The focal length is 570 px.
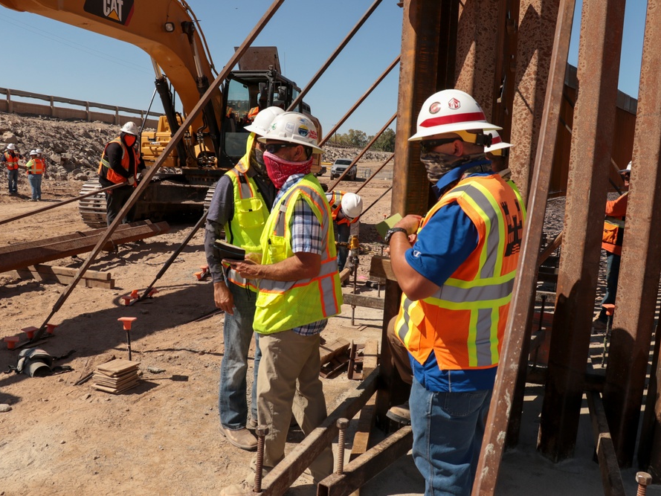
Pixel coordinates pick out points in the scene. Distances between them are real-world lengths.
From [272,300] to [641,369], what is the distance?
2179 millimetres

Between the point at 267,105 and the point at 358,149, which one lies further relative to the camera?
the point at 358,149

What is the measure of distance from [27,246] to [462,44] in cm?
600

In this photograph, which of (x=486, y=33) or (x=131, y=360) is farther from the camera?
(x=131, y=360)

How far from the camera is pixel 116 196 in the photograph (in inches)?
404

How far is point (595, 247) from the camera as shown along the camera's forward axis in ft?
10.7

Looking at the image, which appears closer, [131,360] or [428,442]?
[428,442]

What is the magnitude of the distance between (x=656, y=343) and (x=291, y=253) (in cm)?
220

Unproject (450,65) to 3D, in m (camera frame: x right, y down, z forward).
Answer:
(0.80, -1.22, 3.78)

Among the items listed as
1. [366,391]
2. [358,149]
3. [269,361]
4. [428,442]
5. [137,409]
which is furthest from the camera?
[358,149]

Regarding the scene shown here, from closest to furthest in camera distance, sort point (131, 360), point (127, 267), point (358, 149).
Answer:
point (131, 360) → point (127, 267) → point (358, 149)

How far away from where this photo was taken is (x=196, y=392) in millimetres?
4625

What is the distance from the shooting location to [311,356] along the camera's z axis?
3.23 meters

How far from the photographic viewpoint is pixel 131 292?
24.2 feet

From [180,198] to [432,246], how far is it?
1064cm

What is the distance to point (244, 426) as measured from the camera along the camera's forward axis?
155 inches

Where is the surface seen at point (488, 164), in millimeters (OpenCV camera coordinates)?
(668, -353, 2401)

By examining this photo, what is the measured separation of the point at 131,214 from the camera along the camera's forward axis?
11550 millimetres

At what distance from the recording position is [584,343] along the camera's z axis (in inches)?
132

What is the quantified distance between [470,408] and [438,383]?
178 mm

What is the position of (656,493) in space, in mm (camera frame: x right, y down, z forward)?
(1830, 1379, 3165)

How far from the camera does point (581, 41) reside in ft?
10.4

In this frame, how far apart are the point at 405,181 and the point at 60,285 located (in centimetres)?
605
